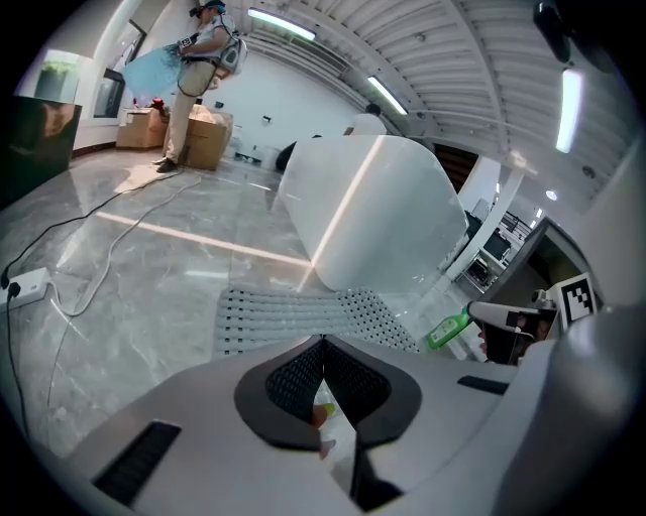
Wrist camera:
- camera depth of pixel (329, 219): 60.5 centimetres
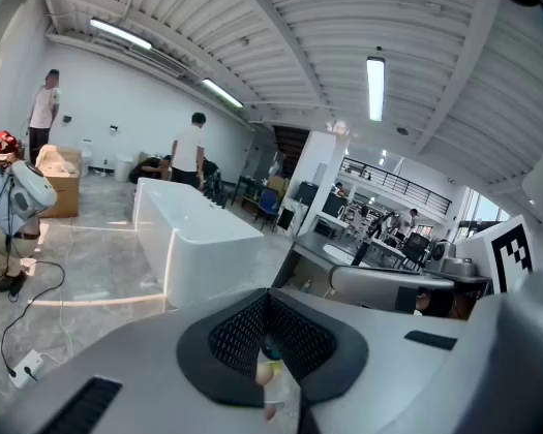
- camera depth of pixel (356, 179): 712.9 centimetres
